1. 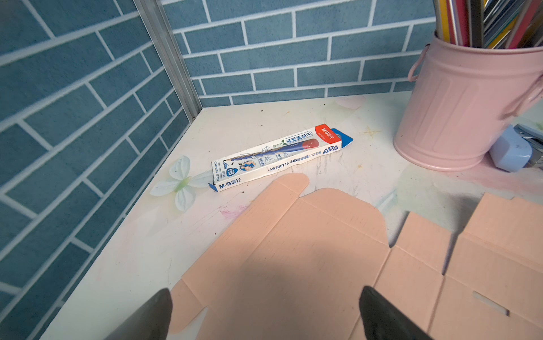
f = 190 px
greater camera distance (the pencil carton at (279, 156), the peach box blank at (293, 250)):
The pencil carton.
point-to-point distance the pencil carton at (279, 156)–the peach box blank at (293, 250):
126 millimeters.
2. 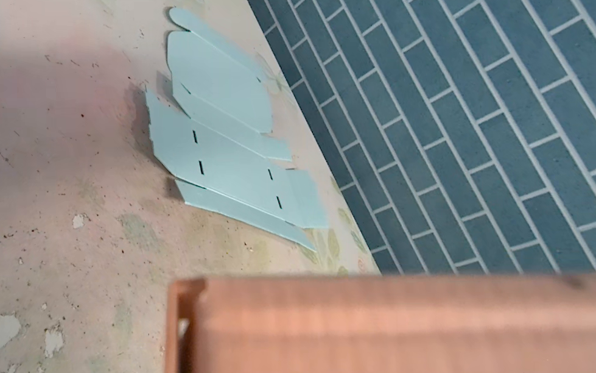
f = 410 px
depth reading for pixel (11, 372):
229 millimeters.
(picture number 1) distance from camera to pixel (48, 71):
227 millimeters.
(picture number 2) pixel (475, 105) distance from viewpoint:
767 millimeters.
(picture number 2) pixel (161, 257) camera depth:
376 millimeters.
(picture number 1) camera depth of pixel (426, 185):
217 millimeters.
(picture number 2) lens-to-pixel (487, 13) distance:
741 millimeters.
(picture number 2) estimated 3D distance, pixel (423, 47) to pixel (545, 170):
250 millimeters.
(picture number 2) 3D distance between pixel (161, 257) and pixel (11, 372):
165 millimeters.
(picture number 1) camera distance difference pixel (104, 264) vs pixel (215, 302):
47 millimeters.
